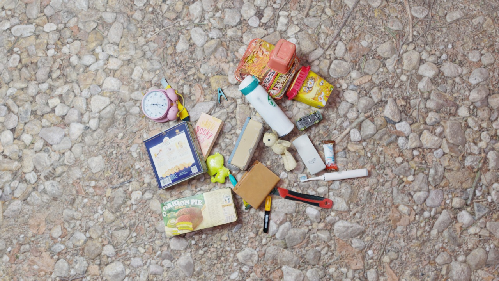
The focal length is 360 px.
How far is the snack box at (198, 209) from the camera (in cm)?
118.6
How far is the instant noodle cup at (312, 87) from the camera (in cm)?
119.1
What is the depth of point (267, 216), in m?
1.18
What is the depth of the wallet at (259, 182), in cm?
118.1
